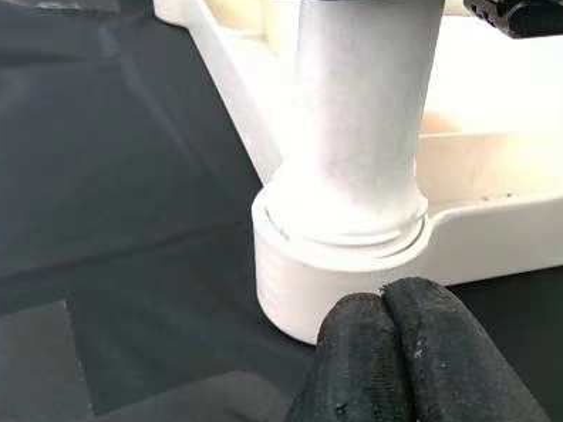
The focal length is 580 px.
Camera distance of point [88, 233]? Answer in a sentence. In this image, the depth of point [88, 233] is roughly 0.227 meters.
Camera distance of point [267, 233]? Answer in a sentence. In this image, the depth of point [267, 233] is roughly 0.170 meters.
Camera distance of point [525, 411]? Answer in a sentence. In this image, the depth of point [525, 411] is roughly 0.060 meters.
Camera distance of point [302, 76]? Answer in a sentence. In this image, the depth of point [302, 76] is roughly 0.152 meters.
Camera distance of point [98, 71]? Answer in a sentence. In this image, the depth of point [98, 71] is roughly 0.349 meters.
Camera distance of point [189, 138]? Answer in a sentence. In this image, the depth of point [189, 138] is roughly 0.291 meters.
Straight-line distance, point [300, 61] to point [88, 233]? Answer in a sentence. The distance from point [300, 61] to point [88, 233] is 0.118 meters.
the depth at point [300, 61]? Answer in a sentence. Looking through the camera, point [300, 61] is about 0.150 meters away.
